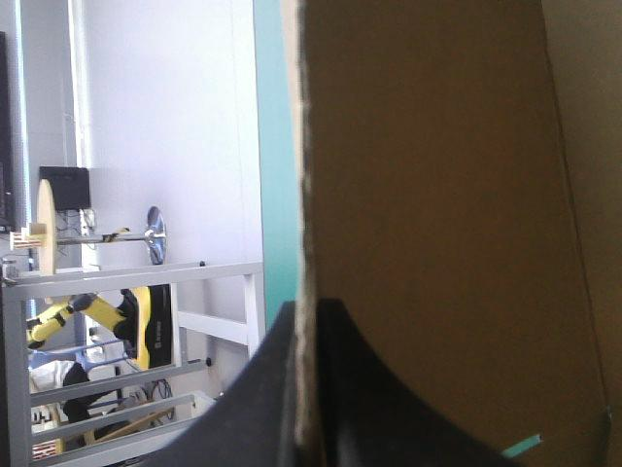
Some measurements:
The spot at (36, 116) lies at roughly 3.90 m from the camera.
Seen from the camera, the spot at (19, 294) lies at a depth of 1.25 m.
Straight-line distance, the spot at (356, 439) to the spot at (73, 192): 4.29 m.
In camera coordinates, the spot at (15, 94) has a depth of 3.85 m.
Taking depth into account, the spot at (19, 294) and the spot at (351, 415) are 1.40 m apart.
The spot at (351, 415) is at a depth of 0.07 m.
